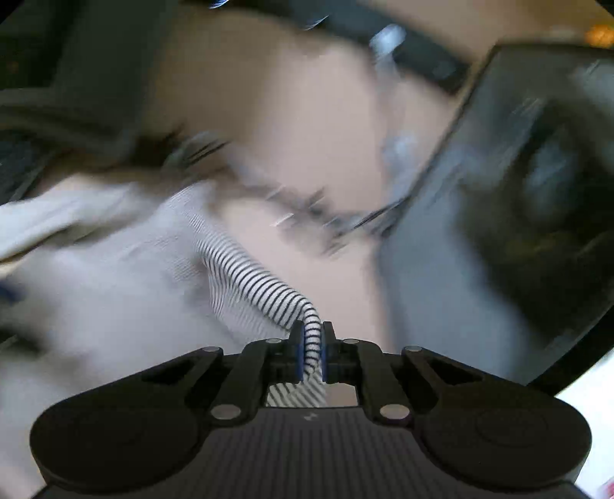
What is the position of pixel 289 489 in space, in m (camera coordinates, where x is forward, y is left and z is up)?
(0.035, 0.004, -0.037)

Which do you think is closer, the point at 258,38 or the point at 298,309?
the point at 298,309

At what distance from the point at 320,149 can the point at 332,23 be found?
209 mm

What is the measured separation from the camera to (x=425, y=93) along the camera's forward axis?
1.208ft

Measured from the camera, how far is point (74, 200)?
271 millimetres

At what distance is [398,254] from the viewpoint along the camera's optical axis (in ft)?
1.40

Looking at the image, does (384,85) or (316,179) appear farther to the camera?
(316,179)

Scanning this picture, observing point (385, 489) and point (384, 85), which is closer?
point (385, 489)

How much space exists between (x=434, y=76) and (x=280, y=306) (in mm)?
420

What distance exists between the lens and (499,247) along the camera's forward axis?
23.9 cm

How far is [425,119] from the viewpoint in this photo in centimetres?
39.3

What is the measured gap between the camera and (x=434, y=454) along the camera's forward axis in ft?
0.14

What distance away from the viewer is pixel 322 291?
35.1 centimetres

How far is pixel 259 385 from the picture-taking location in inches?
2.74

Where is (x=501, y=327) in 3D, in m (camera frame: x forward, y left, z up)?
(0.203, -0.160, -0.055)

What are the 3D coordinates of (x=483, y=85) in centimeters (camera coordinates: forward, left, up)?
(29.2, -23.7, 24.5)

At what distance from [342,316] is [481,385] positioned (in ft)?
0.90

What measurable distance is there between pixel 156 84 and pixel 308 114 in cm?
27.2

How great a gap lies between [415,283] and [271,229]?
21.1 cm

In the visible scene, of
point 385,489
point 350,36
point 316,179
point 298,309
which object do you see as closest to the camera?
point 385,489

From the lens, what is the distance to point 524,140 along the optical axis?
0.734ft

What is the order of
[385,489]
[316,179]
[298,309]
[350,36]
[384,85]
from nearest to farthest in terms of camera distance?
[385,489]
[298,309]
[350,36]
[384,85]
[316,179]

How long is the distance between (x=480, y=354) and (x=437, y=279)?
0.395ft
